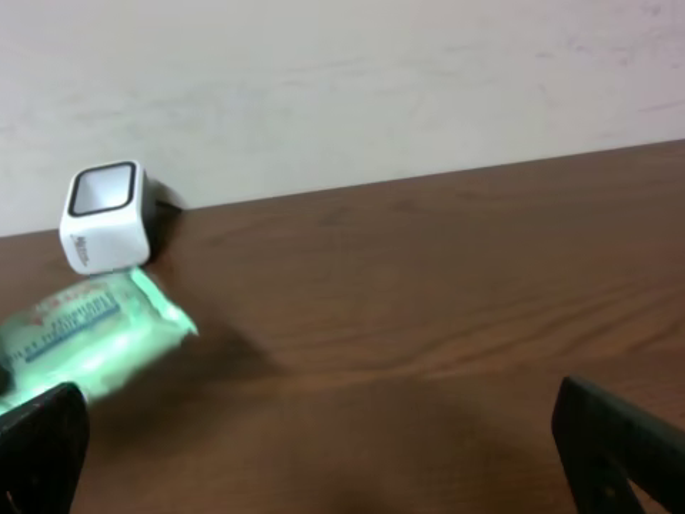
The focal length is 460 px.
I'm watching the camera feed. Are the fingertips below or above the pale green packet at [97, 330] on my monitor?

below

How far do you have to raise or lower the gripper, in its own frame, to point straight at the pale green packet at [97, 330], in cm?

down 5.5

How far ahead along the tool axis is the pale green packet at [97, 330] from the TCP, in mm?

116

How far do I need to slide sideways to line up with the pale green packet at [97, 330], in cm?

left 10.5

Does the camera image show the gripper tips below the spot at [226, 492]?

no

